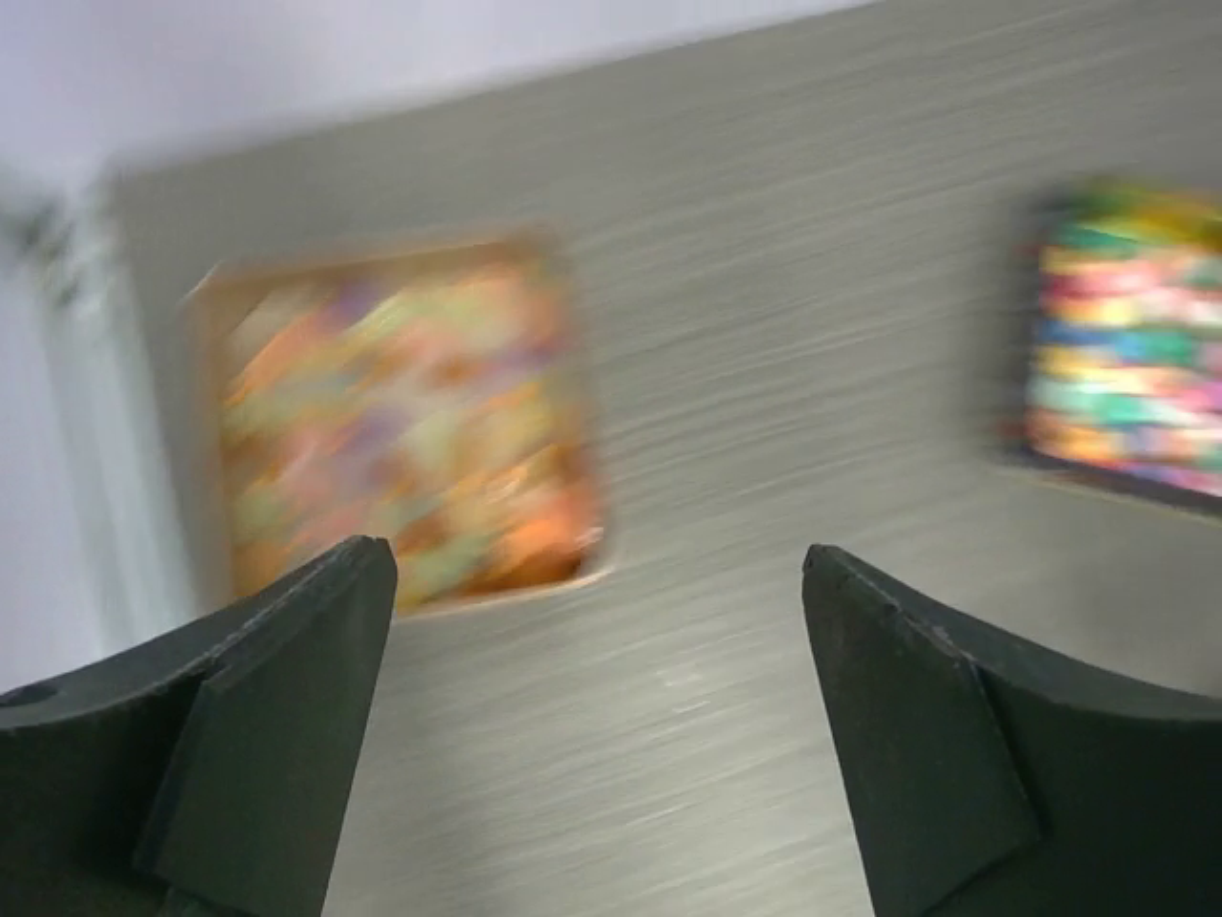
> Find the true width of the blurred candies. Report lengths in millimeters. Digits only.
200
